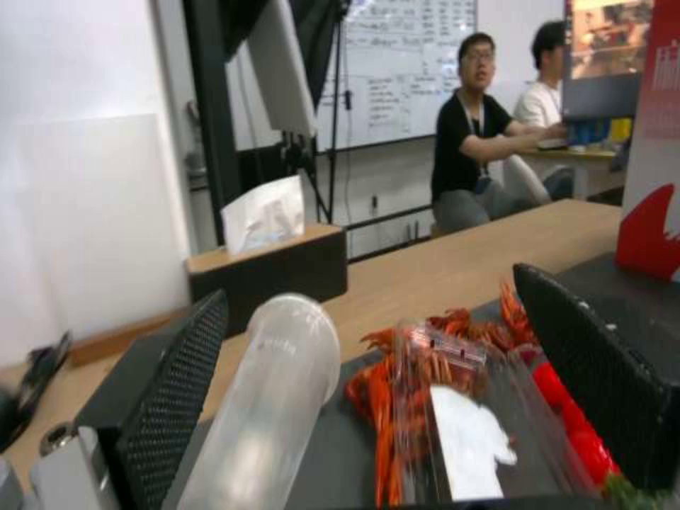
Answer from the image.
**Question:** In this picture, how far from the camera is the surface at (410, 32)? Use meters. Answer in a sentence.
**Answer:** The surface at (410, 32) sits 2.58 m from the camera.

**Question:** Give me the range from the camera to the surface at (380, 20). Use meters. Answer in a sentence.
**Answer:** The surface at (380, 20) has a depth from the camera of 2.47 m.

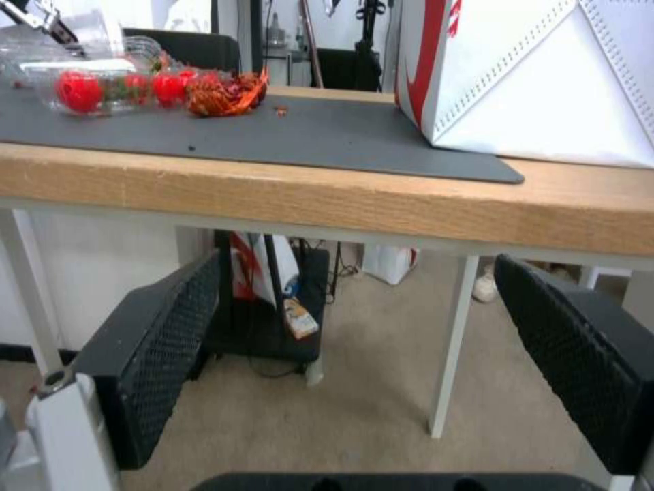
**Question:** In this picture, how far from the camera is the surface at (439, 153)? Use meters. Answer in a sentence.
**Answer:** The surface at (439, 153) sits 0.27 m from the camera.

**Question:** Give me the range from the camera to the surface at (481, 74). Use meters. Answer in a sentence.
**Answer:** The surface at (481, 74) has a depth from the camera of 0.26 m.

